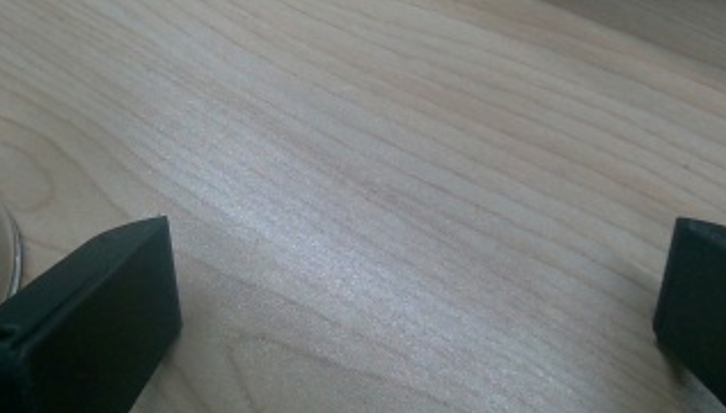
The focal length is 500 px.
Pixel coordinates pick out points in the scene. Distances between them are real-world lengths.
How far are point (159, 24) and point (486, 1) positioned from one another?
0.265ft

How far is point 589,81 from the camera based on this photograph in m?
0.110

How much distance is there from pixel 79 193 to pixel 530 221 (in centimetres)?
8.9

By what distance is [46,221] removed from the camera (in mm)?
97

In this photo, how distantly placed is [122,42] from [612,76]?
114mm

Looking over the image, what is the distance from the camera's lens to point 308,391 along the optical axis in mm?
81

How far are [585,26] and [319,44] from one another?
6.4 centimetres

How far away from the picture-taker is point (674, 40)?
11.5 cm

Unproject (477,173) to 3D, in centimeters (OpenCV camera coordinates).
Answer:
(2.3, -0.7, 9.9)

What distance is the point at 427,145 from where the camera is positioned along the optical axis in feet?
0.338

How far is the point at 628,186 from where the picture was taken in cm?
9.7

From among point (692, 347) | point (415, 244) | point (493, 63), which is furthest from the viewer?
point (493, 63)

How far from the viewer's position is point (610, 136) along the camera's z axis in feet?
0.337

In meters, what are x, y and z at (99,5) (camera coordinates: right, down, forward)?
(-0.066, -0.050, 0.125)

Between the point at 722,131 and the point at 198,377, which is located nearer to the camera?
the point at 198,377

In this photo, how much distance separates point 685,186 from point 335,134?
0.233 ft

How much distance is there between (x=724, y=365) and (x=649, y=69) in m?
0.072

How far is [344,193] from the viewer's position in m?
0.098

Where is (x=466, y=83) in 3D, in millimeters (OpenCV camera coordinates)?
(23, -27, 110)

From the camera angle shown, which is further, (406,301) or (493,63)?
(493,63)

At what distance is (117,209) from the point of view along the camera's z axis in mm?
98

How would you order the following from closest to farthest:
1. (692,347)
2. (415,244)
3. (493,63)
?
(692,347) → (415,244) → (493,63)
